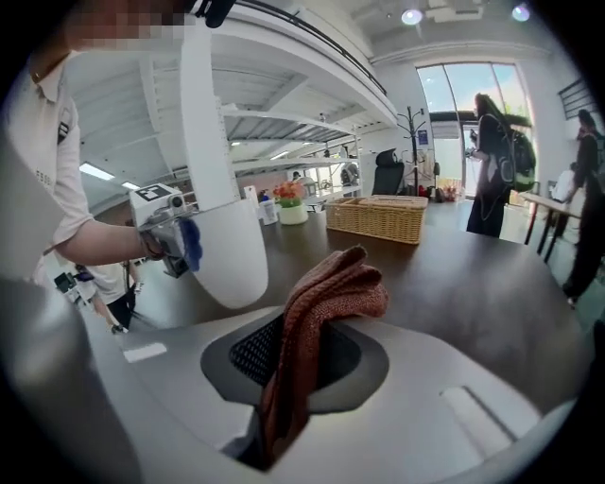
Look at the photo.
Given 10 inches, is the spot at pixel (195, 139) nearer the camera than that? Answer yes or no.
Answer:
no
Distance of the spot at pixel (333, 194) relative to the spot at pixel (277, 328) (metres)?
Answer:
1.905 metres
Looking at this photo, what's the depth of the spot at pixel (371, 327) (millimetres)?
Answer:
66 millimetres
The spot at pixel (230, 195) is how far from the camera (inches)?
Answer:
34.4 inches
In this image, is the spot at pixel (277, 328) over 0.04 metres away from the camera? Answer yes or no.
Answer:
yes
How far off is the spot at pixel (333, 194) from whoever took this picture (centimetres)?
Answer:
182.7 centimetres
